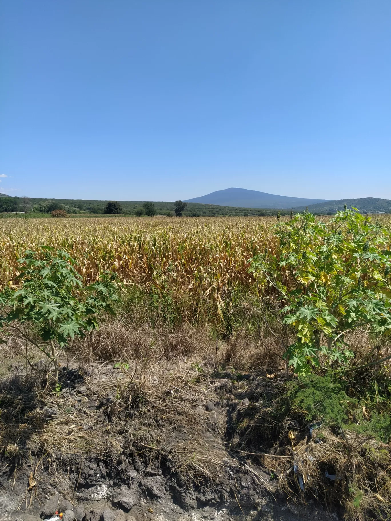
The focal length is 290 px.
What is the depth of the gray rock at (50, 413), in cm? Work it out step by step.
Opposite edges: (42, 412), (58, 412)
Real span ~ 14.9 cm
Span in pixels = 58 - 42 = 16 px
Distance = focal length * real span / span in pixels = 290 * 14.9 / 16 = 270.1 cm
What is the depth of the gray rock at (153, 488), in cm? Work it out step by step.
Opposite edges: (141, 483), (164, 483)
Real span ~ 17.5 cm
Span in pixels = 164 - 141 = 23 px
Distance = focal length * real span / span in pixels = 290 * 17.5 / 23 = 220.7 cm
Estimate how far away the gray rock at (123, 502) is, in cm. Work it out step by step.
Opposite edges: (112, 503), (134, 503)
Real span ~ 16.2 cm
Span in pixels = 134 - 112 = 22 px
Distance = focal length * real span / span in pixels = 290 * 16.2 / 22 = 213.5 cm
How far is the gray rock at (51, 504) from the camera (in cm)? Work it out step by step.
Opposite edges: (42, 515), (61, 497)
Real span ~ 19.2 cm
Span in pixels = sqrt((61 - 42)**2 + (515 - 497)**2) = 26 px
Distance = focal length * real span / span in pixels = 290 * 19.2 / 26 = 214.2 cm
